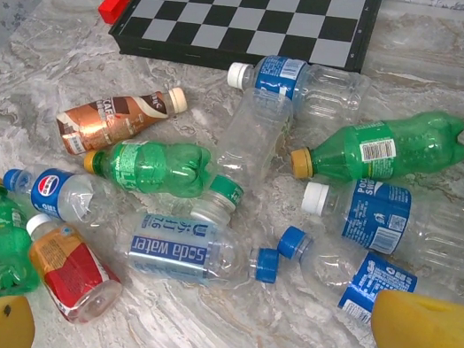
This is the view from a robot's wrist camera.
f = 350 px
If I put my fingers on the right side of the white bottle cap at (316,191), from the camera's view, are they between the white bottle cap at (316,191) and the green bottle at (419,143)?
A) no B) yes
B
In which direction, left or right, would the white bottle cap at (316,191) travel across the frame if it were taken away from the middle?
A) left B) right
B
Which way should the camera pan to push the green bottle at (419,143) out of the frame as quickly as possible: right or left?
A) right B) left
B
